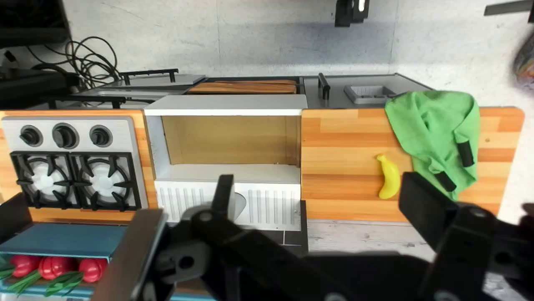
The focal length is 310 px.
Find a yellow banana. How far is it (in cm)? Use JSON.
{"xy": [390, 177], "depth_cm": 58.7}
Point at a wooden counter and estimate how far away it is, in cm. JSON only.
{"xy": [342, 146], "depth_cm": 58.8}
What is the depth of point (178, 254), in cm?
11.1
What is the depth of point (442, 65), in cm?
104.0
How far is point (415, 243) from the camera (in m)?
0.579
